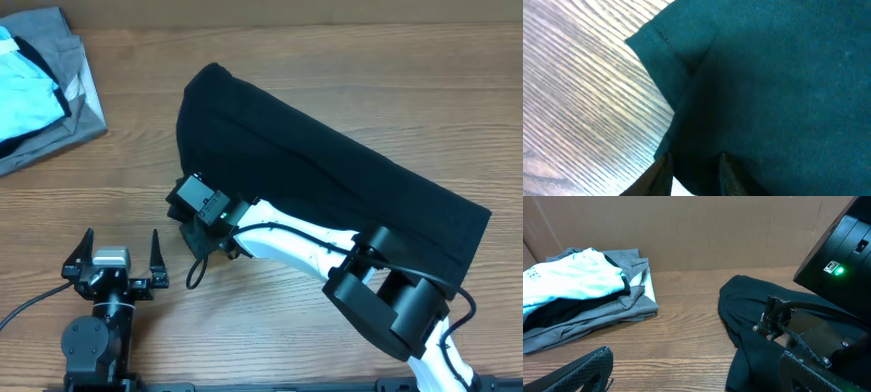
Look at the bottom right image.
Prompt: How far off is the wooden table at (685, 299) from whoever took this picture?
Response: 45.7 centimetres

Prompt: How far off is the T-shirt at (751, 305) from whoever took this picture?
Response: 41.6 centimetres

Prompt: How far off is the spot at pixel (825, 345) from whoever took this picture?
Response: 16.4 centimetres

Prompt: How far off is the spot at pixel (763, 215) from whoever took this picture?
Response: 52.2 centimetres

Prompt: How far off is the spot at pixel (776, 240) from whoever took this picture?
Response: 56.4 centimetres

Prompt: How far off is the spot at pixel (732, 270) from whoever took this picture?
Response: 60.2 centimetres

